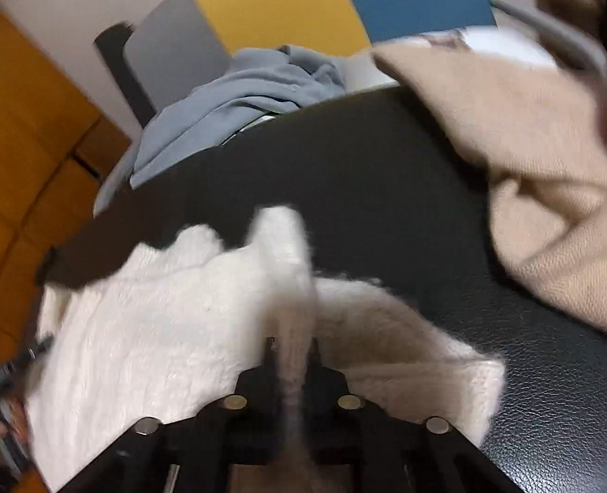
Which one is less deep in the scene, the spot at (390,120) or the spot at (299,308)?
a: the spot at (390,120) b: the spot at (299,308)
b

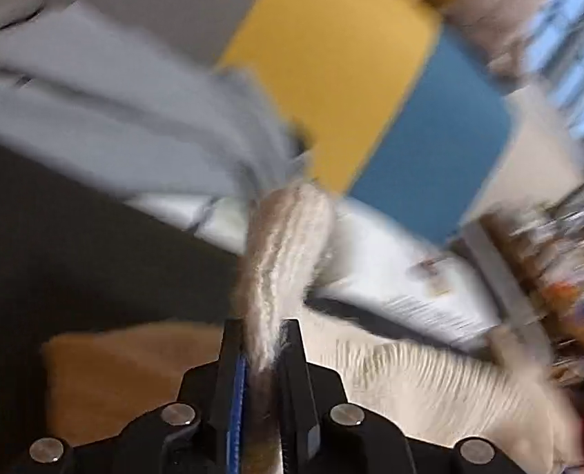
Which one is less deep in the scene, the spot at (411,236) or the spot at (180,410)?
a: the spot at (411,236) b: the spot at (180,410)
b

